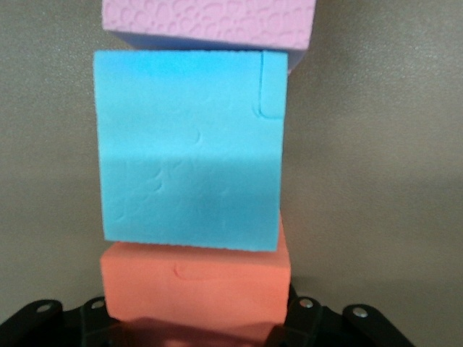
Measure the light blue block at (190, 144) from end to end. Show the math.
Physical span ≈ 5.7 cm
Edges: (190, 51), (190, 245)
Span in pixels = 245 − 51 = 194 px
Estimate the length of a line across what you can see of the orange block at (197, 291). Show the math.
Physical span ≈ 6.2 cm
Edges: (106, 302), (289, 281)
Span in pixels = √((289 − 106)² + (302 − 281)²) = 184 px
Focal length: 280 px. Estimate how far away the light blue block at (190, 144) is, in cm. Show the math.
Distance from the camera = focal length × physical span / span in pixels = 280 × 5.7 / 194 = 8.2 cm
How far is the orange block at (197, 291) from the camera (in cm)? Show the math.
Distance from the camera = focal length × physical span / span in pixels = 280 × 6.2 / 184 = 9.4 cm
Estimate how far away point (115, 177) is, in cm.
8.9
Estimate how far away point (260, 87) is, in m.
0.081
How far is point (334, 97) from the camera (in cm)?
13.4
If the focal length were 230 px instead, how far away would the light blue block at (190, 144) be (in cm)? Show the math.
Distance from the camera = focal length × physical span / span in pixels = 230 × 5.7 / 194 = 6.8 cm
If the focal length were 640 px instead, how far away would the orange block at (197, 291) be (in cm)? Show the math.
Distance from the camera = focal length × physical span / span in pixels = 640 × 6.2 / 184 = 21.6 cm
